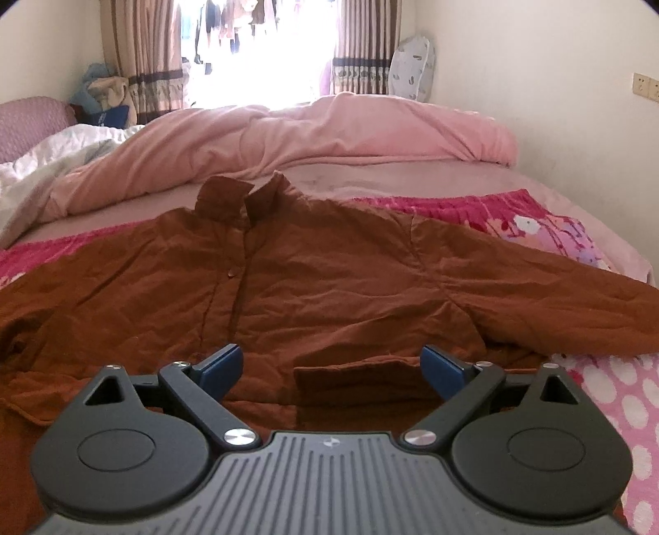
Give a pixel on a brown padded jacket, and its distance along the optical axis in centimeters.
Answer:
[313,284], 30.2 centimeters

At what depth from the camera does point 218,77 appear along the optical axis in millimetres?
2320

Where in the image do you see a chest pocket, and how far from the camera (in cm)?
(354, 391), 20.1 cm

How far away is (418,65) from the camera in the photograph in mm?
1804

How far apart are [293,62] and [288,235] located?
268.2 centimetres

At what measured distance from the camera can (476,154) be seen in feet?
2.45

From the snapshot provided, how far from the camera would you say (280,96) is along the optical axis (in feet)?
7.76

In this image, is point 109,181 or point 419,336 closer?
point 419,336

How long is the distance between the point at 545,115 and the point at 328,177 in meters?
1.20

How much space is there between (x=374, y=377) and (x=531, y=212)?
50.4 centimetres

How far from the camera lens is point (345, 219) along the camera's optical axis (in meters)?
0.39

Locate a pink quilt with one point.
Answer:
[313,132]

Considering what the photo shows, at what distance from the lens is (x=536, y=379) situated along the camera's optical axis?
0.07m

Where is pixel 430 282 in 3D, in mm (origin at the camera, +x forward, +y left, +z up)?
(300, -100, -4)

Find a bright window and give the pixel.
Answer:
(260, 50)

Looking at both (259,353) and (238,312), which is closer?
(259,353)

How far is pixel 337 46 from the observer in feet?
5.99

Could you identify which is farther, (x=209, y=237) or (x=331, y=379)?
(x=209, y=237)

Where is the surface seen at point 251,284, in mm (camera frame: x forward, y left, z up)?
(304, 81, -5)

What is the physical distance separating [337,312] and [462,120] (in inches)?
29.45

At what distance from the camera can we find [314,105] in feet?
2.58
